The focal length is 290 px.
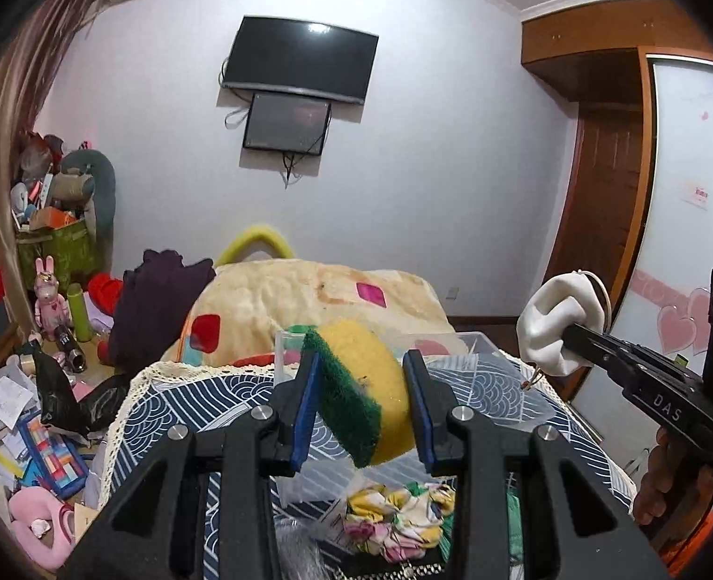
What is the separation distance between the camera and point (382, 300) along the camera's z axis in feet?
2.717

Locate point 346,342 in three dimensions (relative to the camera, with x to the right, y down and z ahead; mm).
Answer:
(-4, 23, 123)

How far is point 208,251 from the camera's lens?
1428 mm

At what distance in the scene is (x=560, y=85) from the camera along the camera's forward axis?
1.362 metres

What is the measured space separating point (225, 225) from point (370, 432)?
1531mm

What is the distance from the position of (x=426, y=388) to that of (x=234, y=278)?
729 mm

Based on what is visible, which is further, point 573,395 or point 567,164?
point 567,164

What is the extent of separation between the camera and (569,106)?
1559mm

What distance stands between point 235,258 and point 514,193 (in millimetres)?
1878

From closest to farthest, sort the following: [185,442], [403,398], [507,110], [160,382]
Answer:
[185,442]
[403,398]
[160,382]
[507,110]

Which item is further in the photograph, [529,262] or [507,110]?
[529,262]

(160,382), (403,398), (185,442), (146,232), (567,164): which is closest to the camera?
(185,442)

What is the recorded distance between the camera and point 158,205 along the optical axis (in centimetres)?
123.7

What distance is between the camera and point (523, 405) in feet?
0.841

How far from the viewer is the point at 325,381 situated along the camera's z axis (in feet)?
0.386

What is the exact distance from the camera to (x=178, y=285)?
64.4 cm

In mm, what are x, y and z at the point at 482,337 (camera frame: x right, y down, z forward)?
(162, 62, 344)

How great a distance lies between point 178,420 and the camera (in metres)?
0.239

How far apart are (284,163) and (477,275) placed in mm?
1494

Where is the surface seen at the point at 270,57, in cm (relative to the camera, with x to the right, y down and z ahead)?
(-43.1, -113.4, 102.9)

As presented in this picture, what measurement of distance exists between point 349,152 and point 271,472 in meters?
1.548

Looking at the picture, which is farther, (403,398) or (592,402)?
(592,402)

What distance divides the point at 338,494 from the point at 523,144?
2215mm
